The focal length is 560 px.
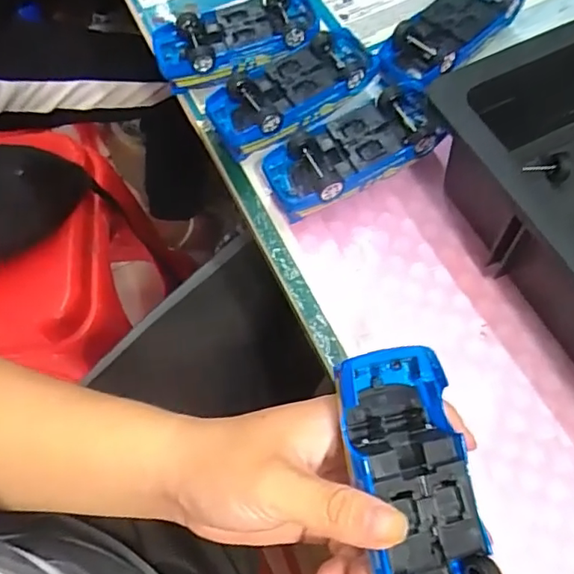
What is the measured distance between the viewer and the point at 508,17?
466 mm

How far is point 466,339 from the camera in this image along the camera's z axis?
0.367m

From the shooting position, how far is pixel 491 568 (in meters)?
0.247

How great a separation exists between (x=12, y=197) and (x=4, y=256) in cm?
6.5

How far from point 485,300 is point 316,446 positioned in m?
0.177

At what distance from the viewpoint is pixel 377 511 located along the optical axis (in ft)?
0.747

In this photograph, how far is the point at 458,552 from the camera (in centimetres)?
24.6

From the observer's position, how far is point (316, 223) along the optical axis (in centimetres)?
40.7

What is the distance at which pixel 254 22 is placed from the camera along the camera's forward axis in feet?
1.484

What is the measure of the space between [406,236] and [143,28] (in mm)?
320

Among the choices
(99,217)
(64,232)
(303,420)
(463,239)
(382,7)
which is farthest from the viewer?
(99,217)

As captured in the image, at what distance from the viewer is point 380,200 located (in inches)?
16.42

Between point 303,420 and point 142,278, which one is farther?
point 142,278

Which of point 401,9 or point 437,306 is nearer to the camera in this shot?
point 437,306

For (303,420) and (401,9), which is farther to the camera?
(401,9)

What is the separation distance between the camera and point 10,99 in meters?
0.796

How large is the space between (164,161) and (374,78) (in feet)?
2.000

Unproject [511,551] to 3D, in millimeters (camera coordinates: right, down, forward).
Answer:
(126, 149, 314)

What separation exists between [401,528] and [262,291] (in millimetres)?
294

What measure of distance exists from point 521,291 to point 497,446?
4.16 inches

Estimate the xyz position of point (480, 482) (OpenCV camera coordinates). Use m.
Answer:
(0.114, 0.116, 0.331)

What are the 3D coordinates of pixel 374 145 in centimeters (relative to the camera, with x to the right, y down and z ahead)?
(6.1, -10.0, 39.4)

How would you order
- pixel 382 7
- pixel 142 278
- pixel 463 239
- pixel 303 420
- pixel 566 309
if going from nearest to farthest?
pixel 303 420 → pixel 566 309 → pixel 463 239 → pixel 382 7 → pixel 142 278
